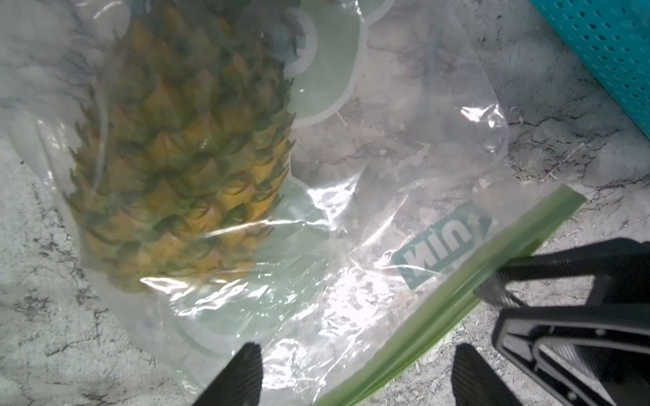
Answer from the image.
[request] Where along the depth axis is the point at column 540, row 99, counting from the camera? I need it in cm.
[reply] 23.8cm.
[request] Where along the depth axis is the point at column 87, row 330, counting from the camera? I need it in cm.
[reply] 24.8cm.
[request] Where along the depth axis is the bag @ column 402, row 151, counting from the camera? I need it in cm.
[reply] 23.3cm.
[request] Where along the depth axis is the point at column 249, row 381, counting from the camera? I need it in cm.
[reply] 8.2cm.
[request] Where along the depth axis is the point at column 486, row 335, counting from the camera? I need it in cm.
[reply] 29.4cm.
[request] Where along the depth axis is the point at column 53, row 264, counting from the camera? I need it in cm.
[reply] 23.3cm.
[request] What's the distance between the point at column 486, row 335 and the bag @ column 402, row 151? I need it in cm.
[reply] 19.4cm.
